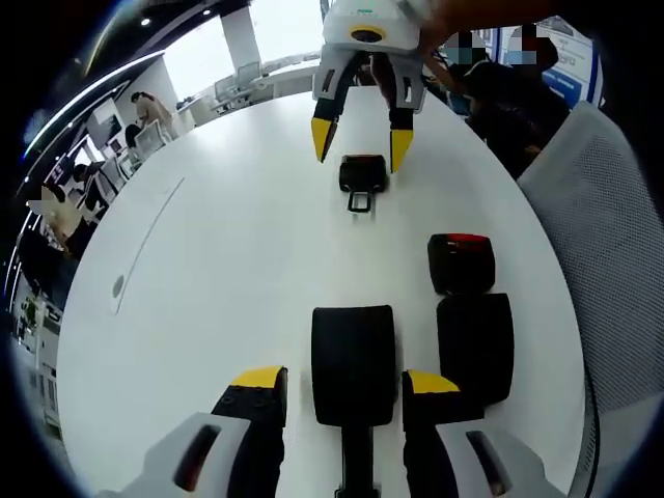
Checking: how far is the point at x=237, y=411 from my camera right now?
6.4 cm
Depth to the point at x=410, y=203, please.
22.0 cm
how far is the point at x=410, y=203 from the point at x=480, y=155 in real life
19.1 cm
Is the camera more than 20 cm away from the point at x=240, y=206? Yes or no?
Yes
